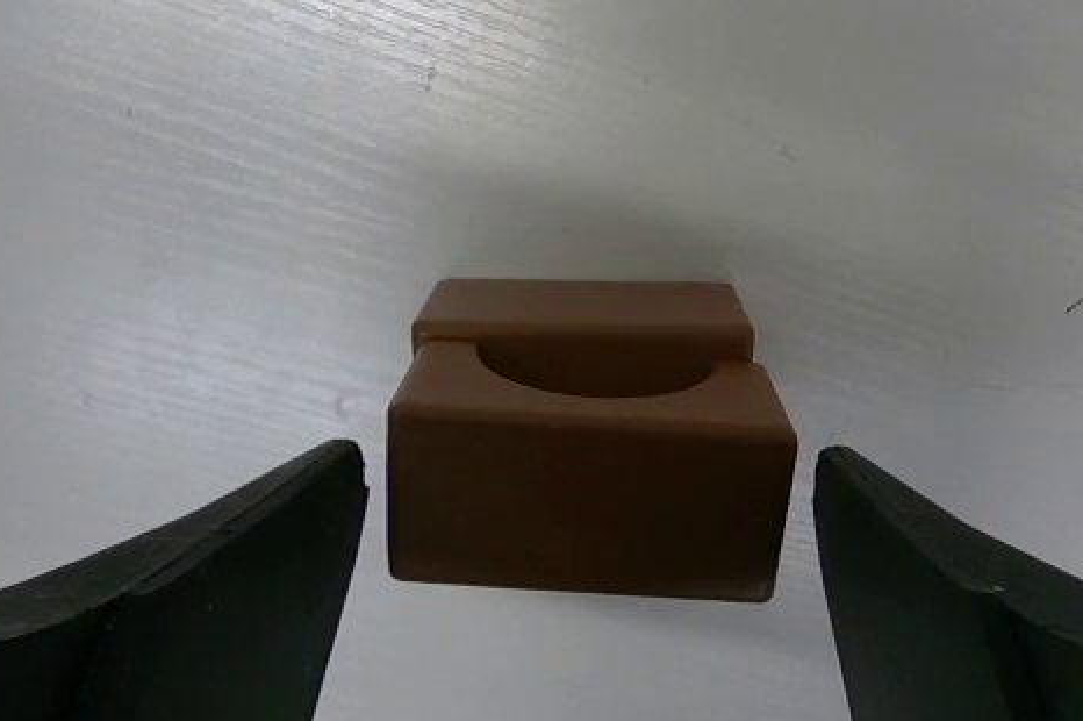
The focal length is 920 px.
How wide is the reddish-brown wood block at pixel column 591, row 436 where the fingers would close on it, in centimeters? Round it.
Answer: About 6 centimeters, judging by the image.
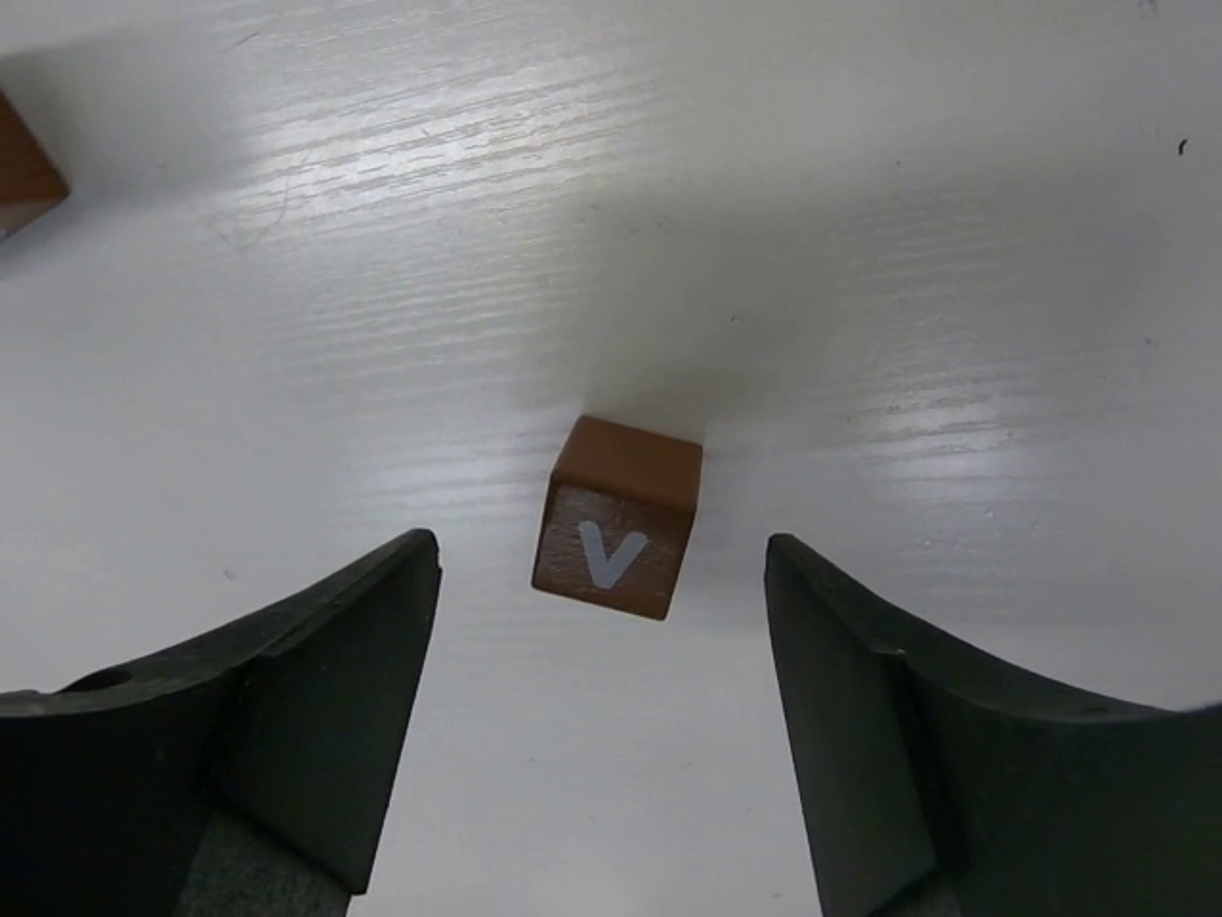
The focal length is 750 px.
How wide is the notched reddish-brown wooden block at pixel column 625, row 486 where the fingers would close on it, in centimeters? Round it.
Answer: About 3 centimeters, judging by the image.
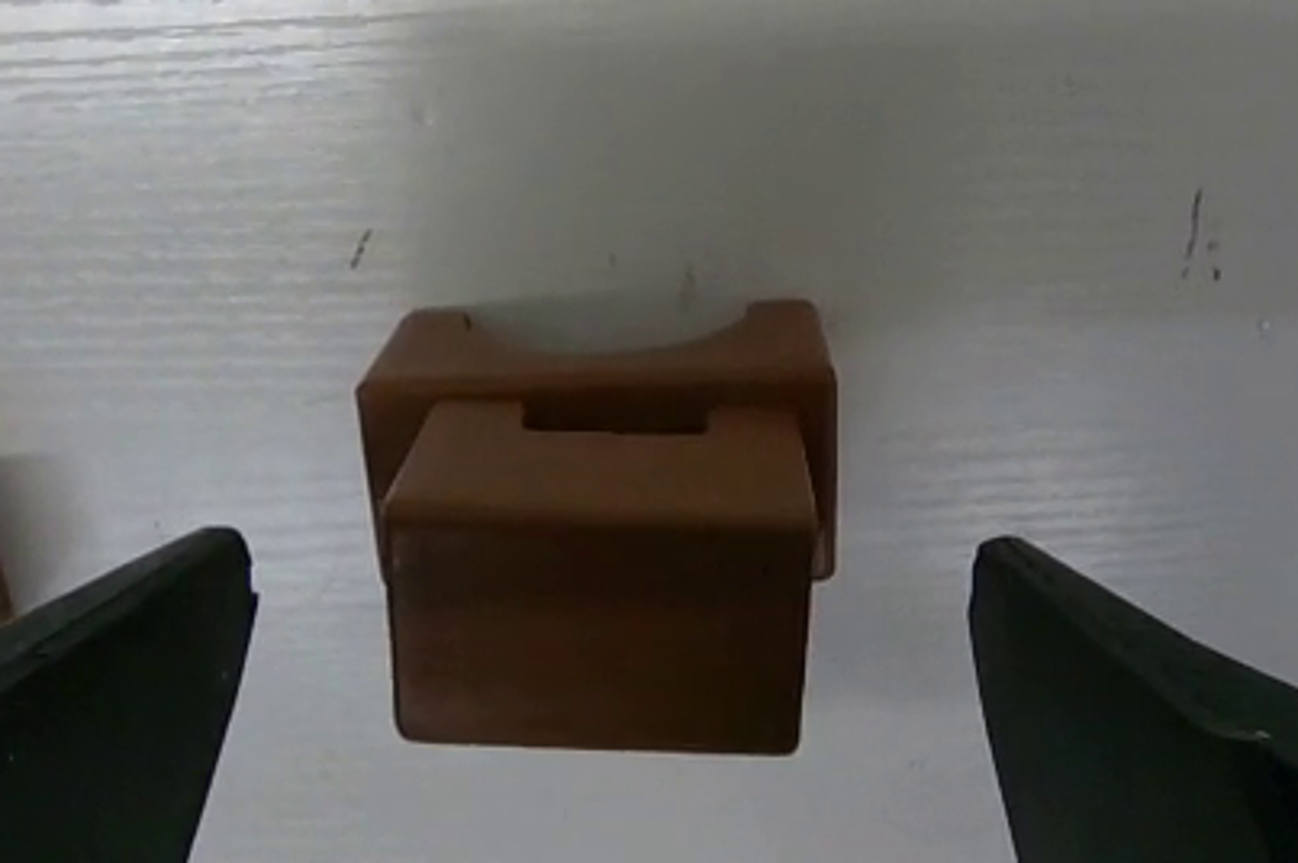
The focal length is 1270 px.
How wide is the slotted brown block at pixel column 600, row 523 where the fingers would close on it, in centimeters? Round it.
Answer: About 5 centimeters, judging by the image.
